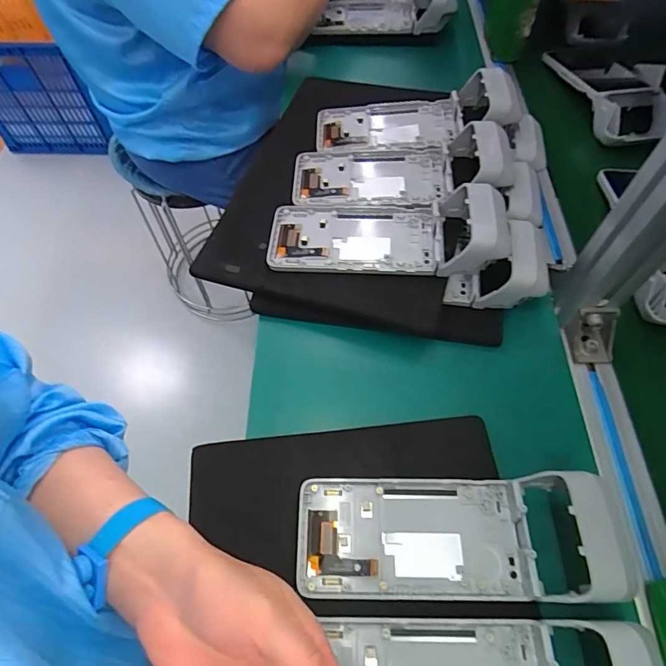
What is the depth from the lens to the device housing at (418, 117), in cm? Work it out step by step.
Edge pixels: (316, 148), (517, 96)
Physical size across the line of sight ~ 24.3 cm
Size in the image = sqrt((517 - 316)**2 + (148 - 96)**2) = 208 px
Focal length ~ 450 px
Depth = focal length * physical size / size in the image = 450 * 24.3 / 208 = 52.6 cm
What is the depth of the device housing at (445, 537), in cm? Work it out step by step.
Edge pixels: (297, 535), (625, 535)
Physical size across the line of sight ~ 23.1 cm
Size in the image = 625 - 297 = 328 px
Depth = focal length * physical size / size in the image = 450 * 23.1 / 328 = 31.7 cm
